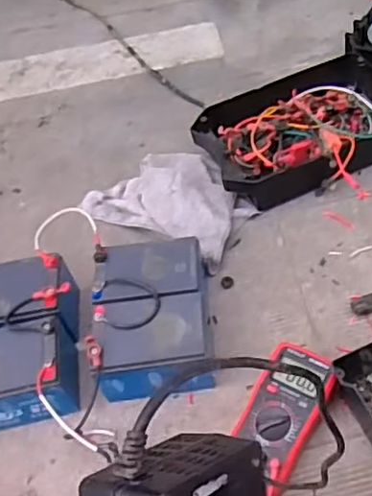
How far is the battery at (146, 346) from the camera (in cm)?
83.5
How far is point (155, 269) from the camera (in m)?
0.848
